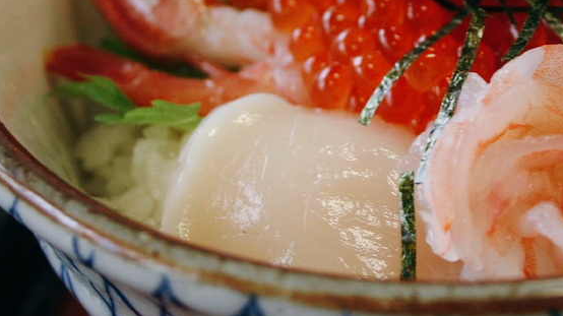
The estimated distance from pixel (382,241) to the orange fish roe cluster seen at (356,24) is 4.7 cm.
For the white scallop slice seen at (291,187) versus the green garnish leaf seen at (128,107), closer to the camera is the white scallop slice.
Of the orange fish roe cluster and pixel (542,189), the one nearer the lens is pixel (542,189).
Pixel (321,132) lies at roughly 20.2 cm from the camera.
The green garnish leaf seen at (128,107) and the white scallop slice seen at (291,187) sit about 4.9 cm from each other.
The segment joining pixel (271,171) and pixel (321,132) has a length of 1.1 cm.
